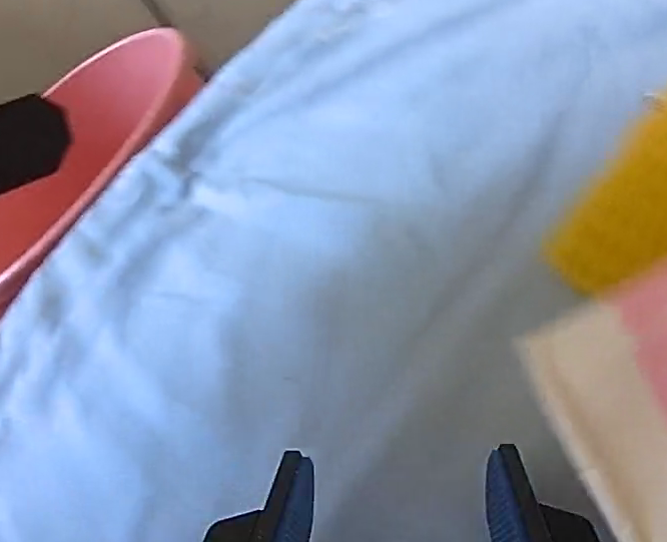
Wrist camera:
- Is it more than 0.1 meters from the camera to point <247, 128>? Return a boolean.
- true
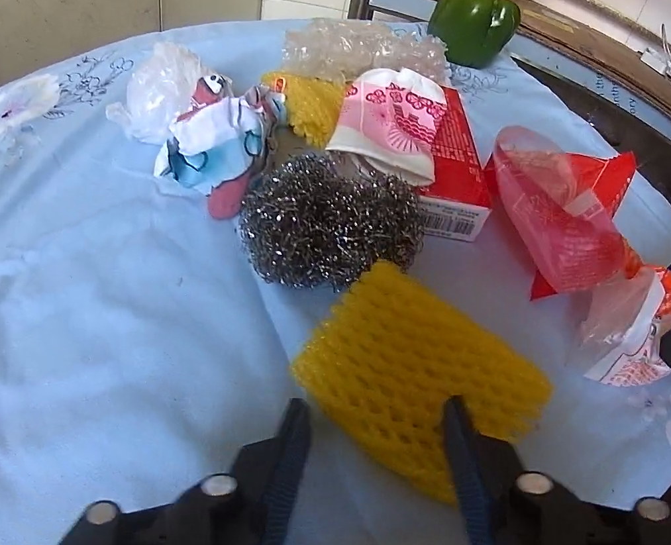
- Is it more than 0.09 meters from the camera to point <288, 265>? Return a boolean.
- true
